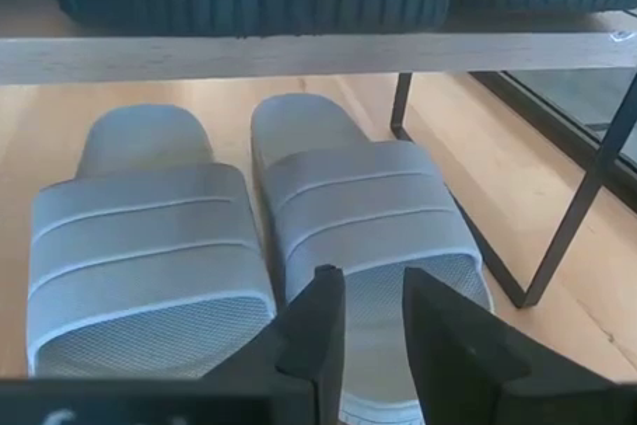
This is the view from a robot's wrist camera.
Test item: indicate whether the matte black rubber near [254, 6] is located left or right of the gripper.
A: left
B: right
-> A
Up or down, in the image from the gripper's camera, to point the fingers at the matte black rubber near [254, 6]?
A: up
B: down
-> A
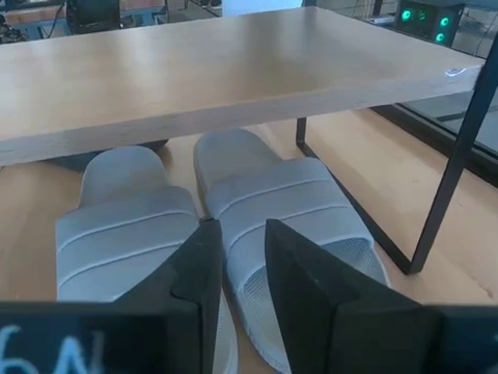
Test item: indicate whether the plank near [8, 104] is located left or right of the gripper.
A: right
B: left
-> B
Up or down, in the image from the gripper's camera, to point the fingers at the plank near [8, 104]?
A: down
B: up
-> B
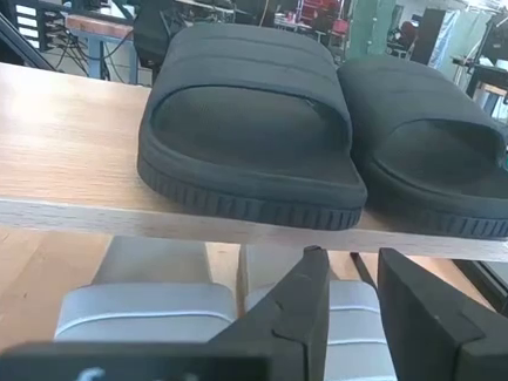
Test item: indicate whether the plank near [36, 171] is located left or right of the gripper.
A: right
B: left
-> B
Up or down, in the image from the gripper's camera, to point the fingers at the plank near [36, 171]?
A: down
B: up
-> B
